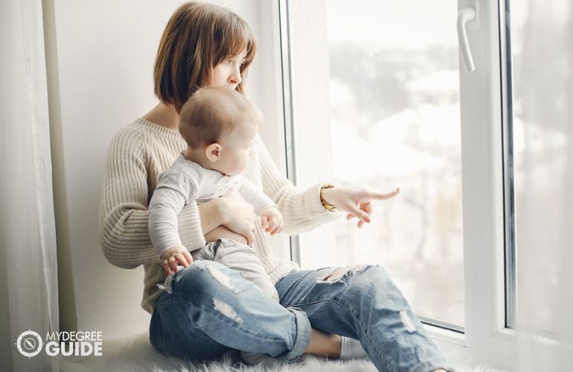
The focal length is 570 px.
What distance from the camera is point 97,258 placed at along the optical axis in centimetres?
144

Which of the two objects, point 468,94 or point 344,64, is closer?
point 468,94

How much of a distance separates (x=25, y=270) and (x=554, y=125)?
1.03 metres

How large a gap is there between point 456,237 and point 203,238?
57cm

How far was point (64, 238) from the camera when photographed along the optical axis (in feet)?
4.68

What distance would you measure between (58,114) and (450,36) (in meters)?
0.93

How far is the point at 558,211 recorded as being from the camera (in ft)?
2.42

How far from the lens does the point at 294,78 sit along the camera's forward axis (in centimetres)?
171

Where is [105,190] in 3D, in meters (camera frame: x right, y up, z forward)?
(-0.39, -0.01, 1.24)

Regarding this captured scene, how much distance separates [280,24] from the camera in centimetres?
169

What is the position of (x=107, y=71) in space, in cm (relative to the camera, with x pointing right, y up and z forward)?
(-45, 29, 145)

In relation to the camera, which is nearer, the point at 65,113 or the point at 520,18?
the point at 520,18

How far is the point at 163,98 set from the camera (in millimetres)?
1334

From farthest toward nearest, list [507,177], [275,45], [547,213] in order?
1. [275,45]
2. [507,177]
3. [547,213]

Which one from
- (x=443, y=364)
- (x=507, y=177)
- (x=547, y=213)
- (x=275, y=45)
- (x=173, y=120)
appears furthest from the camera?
(x=275, y=45)

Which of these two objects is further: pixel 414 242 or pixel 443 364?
pixel 414 242

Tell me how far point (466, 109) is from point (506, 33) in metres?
0.17

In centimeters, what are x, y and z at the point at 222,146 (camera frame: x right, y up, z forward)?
(-13, 8, 115)

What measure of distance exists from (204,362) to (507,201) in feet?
2.25

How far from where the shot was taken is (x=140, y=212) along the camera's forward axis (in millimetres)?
1167

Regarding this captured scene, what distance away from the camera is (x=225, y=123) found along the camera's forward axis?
1.13 meters

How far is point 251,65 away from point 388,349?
1.01 m

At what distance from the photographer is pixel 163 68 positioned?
1.33 meters
